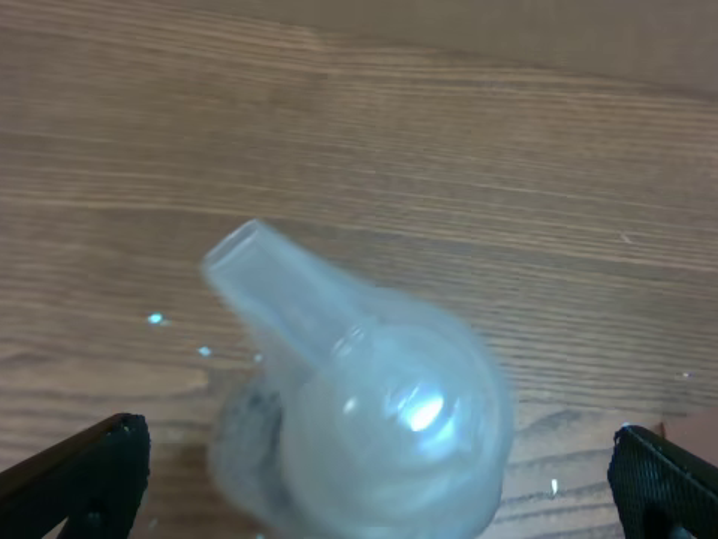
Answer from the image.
The estimated depth of the spot at (x=331, y=183) from the camera is 0.297 meters.
The image puts the spot at (x=476, y=222) at a depth of 0.295 meters.
The z-distance from the camera to the spot at (x=93, y=322) is 0.245 meters.
Depth comparison of the spot at (x=99, y=45) and the spot at (x=222, y=440): the farther is the spot at (x=99, y=45).
As far as I can tell, the spot at (x=681, y=436) is 0.230 meters from the camera.
Looking through the camera, the spot at (x=86, y=145) is about 0.292 meters away.
The spot at (x=331, y=183) lies at a distance from the spot at (x=93, y=322) of about 0.149 meters.
